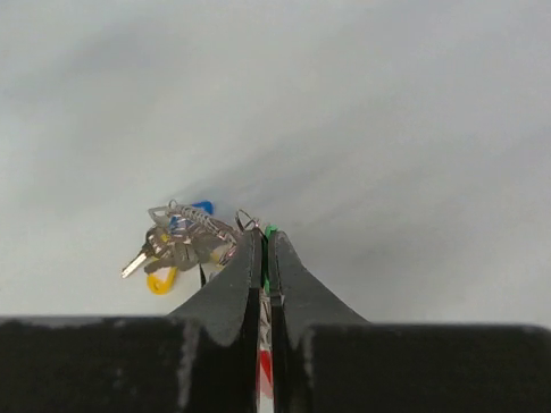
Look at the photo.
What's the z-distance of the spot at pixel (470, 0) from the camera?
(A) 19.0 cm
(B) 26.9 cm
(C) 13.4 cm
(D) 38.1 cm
D
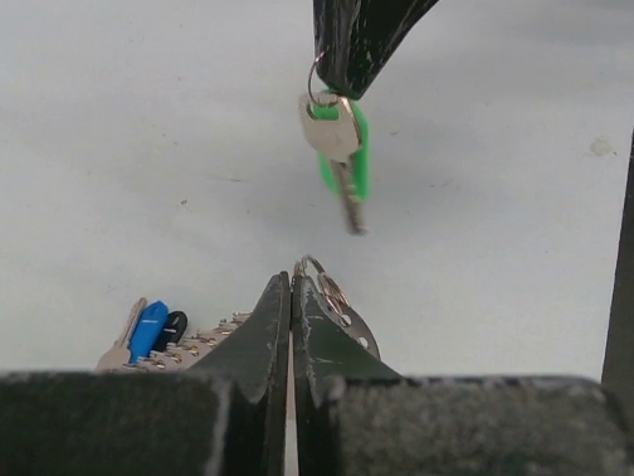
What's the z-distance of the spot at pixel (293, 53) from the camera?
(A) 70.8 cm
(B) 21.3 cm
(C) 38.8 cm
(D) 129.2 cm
C
